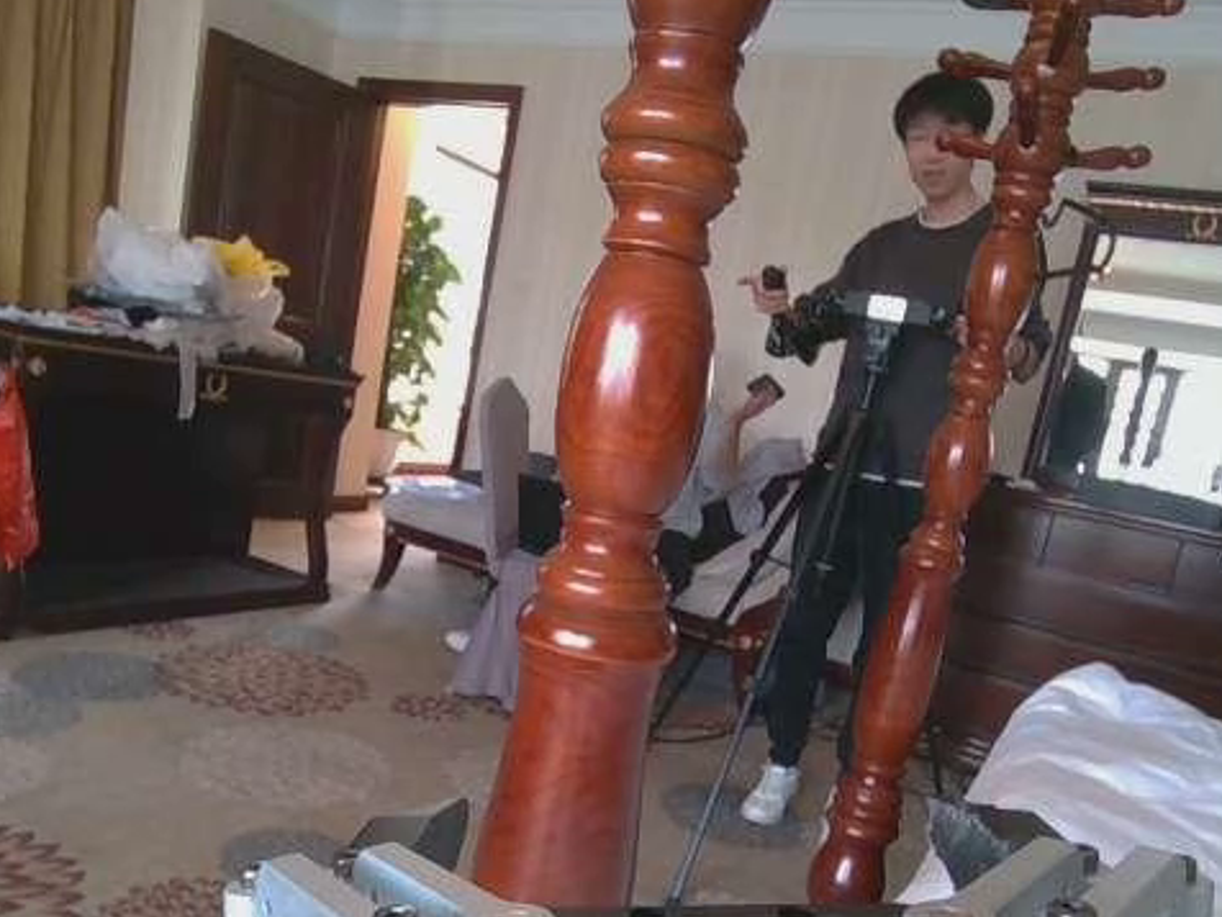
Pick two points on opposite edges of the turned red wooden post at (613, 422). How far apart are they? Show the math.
Actual span ~ 7.1 cm
Edge pixels: (559, 413), (696, 436)
Span in the image = sqrt((696 - 559)**2 + (436 - 413)**2) = 139 px
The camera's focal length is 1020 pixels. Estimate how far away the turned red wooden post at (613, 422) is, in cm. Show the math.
Distance = focal length * actual span / span in the image = 1020 * 7.1 / 139 = 52.1 cm
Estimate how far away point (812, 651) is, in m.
2.394
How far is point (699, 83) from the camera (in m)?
0.490
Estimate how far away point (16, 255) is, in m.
4.460
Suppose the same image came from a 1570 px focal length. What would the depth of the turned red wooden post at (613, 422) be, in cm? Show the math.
Distance = focal length * actual span / span in the image = 1570 * 7.1 / 139 = 80.2 cm
